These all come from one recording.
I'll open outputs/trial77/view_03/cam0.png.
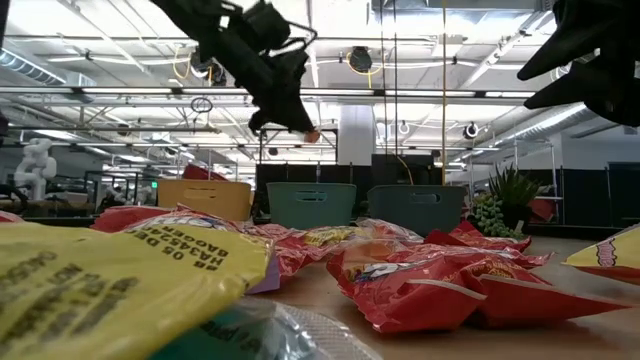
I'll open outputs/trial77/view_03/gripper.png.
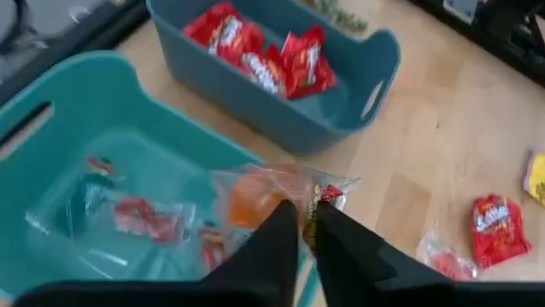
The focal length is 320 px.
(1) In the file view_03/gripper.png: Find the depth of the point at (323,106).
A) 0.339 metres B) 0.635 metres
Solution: A)
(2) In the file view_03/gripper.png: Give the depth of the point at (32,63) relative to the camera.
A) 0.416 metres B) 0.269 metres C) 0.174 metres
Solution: B)
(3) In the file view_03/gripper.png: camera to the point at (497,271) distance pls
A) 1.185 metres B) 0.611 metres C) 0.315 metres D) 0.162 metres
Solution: C)
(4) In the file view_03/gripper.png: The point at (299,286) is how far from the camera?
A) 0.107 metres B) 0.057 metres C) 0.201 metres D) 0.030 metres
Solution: C)
